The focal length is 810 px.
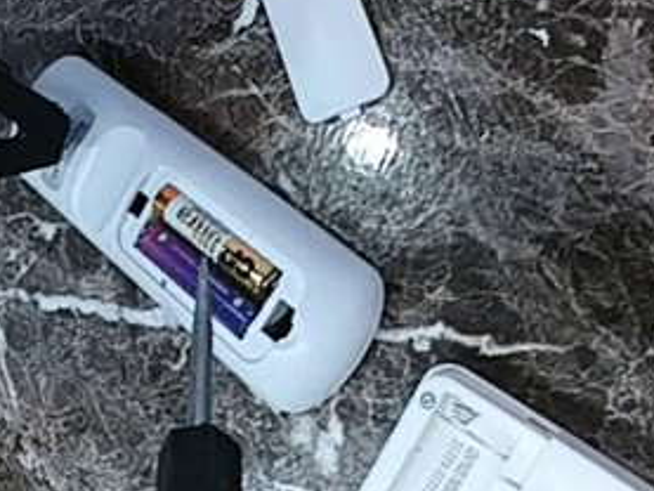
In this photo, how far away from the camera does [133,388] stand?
0.809 ft

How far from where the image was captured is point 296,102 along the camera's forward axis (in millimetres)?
229

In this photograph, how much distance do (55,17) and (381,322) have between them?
0.536ft

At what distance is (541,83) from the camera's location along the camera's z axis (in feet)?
0.651

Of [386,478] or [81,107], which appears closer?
[386,478]

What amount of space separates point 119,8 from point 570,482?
203 mm

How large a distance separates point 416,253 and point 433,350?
2.5cm

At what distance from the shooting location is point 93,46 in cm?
26.5

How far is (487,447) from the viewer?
0.603 ft

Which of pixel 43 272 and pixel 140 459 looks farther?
pixel 43 272

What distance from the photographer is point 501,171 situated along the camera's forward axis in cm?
20.2

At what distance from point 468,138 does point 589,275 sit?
0.046 metres

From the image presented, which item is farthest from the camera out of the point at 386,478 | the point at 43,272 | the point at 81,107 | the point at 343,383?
the point at 43,272

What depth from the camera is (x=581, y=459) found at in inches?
6.77

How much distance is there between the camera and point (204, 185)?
0.718 ft

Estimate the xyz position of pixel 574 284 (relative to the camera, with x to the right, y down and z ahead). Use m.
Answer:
(0.061, 0.009, 0.192)

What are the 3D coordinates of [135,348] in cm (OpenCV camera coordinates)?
(-6.0, 3.2, 24.7)

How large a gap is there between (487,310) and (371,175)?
0.047m

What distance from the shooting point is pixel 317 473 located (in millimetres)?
217

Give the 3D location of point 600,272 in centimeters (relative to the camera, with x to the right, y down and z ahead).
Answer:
(6.7, 0.6, 18.9)

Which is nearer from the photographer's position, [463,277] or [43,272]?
[463,277]

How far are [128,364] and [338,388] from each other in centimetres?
7.3

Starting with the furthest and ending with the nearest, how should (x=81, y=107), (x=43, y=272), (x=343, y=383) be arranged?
(x=43, y=272)
(x=81, y=107)
(x=343, y=383)
